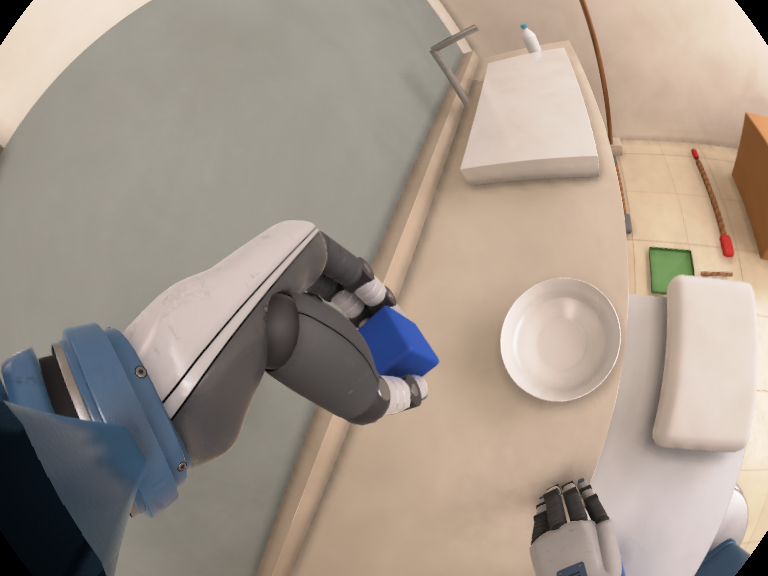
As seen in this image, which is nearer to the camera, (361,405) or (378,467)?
(361,405)

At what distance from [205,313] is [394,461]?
1.917ft

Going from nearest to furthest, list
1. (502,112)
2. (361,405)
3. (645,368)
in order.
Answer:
(361,405), (645,368), (502,112)

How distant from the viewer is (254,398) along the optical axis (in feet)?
1.677

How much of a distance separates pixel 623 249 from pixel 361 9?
1065mm

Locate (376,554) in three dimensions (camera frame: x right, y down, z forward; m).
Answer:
(-0.017, 0.604, 0.411)

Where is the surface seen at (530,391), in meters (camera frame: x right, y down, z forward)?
(0.242, 0.171, 0.386)

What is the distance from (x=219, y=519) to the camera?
413mm

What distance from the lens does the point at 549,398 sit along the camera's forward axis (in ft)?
1.178

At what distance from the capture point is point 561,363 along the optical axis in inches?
15.97

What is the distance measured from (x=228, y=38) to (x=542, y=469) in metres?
1.061

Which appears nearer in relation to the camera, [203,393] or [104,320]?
[203,393]

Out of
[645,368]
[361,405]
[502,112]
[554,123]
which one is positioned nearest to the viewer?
[361,405]

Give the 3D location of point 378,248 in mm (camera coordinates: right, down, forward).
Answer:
(-15, -110, 754)

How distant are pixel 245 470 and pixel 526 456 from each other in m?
0.600

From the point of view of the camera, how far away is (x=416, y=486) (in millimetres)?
460

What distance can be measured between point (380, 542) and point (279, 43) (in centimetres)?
119.1

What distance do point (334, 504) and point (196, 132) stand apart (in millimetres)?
890

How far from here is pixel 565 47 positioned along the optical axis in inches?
29.38

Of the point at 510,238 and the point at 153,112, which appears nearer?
the point at 153,112

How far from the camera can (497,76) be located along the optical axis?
814 mm

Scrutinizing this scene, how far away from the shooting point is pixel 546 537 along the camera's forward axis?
0.629ft

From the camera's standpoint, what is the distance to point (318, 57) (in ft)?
1.734
